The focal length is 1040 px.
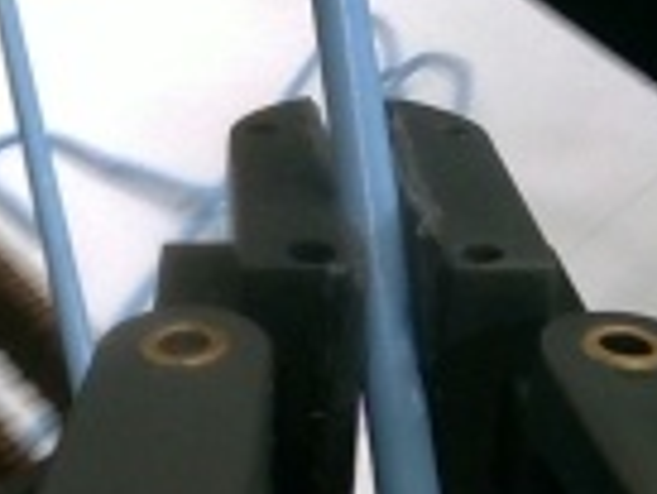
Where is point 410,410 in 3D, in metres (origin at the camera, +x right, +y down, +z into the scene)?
(0.007, 0.015, 0.093)

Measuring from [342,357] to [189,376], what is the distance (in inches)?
0.76

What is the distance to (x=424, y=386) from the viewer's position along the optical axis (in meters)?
0.094

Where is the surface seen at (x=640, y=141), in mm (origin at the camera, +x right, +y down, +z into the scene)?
(182, -61, 624)

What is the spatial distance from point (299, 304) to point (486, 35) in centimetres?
58.2

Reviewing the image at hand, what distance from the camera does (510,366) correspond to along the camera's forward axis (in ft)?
0.293

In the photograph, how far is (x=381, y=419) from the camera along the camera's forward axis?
9.3cm

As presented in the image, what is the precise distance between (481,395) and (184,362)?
0.027 m

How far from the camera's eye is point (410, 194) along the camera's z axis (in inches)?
4.09

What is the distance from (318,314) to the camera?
0.090m

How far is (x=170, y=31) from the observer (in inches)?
20.89

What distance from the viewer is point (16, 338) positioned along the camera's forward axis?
23.7 cm

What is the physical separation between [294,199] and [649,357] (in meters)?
0.038

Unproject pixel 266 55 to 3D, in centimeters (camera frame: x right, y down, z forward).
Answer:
(-3.3, -10.0, 54.6)

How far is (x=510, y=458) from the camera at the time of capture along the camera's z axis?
0.090 meters

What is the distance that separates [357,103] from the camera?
10.7cm

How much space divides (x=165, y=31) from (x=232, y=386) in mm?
476
